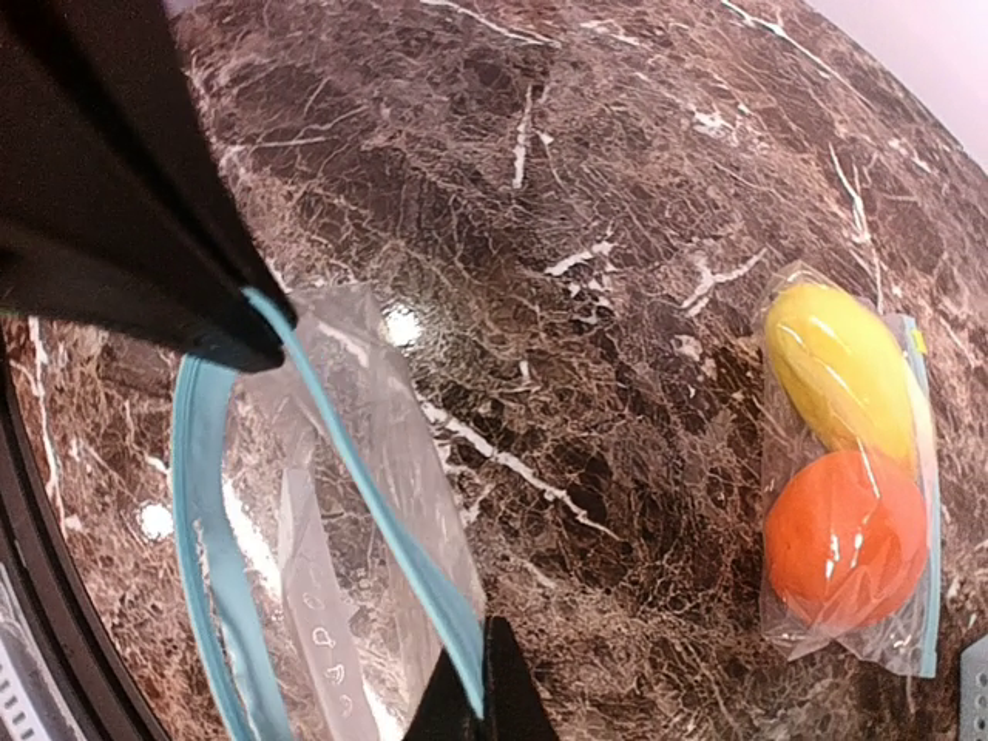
Query: What's the left-right separation from the fingertips to the orange ball in cm? Round it.
Result: right by 13 centimeters
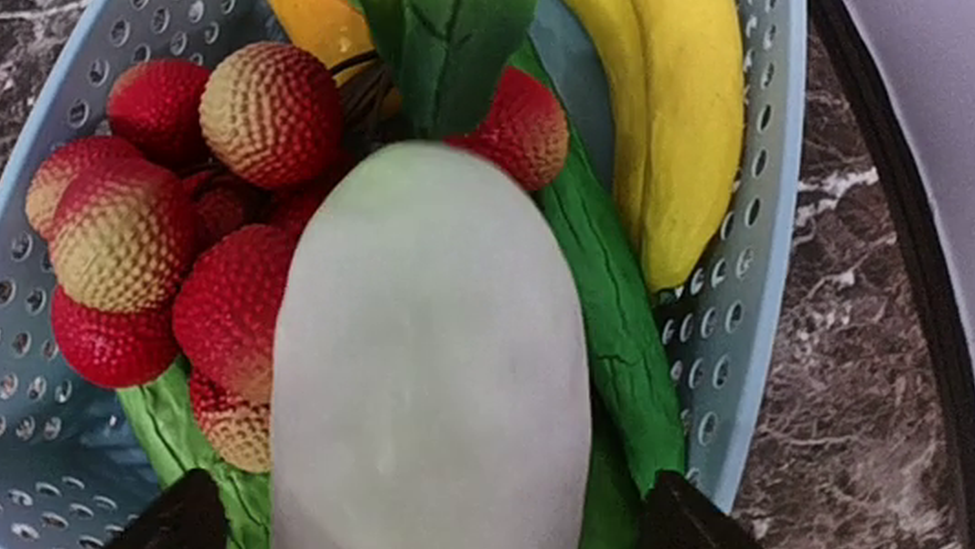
Query: What's the left-right separation from the fingertips to the light blue basket located at (33, 473) in cm? Round it.
Result: left by 13 centimeters
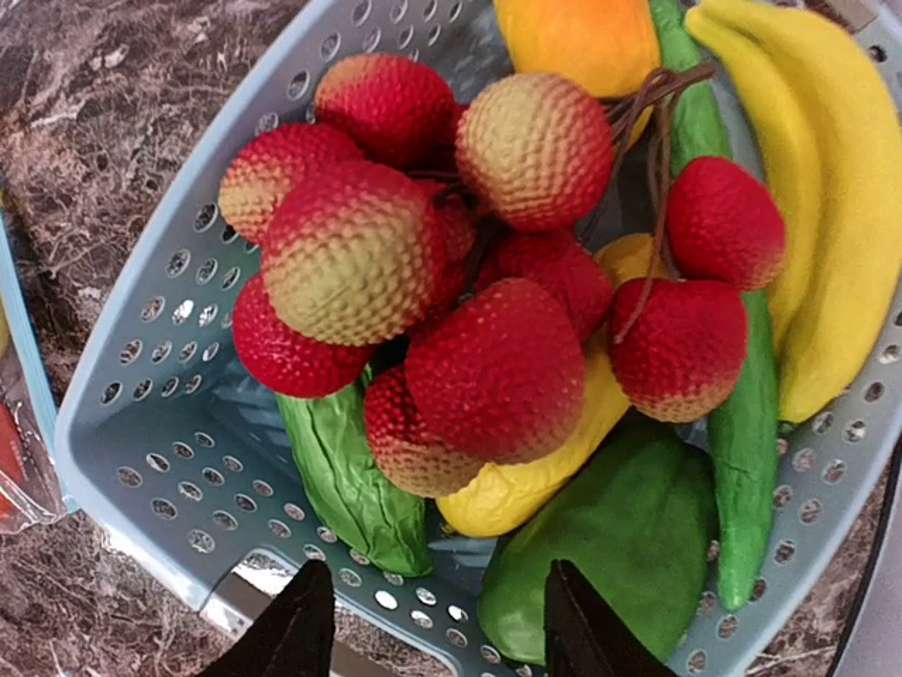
Query: What's the left-right separation from the fingertips to the pale blue perforated basket located at (174, 454) in cm? Round it.
Result: left by 9 centimeters
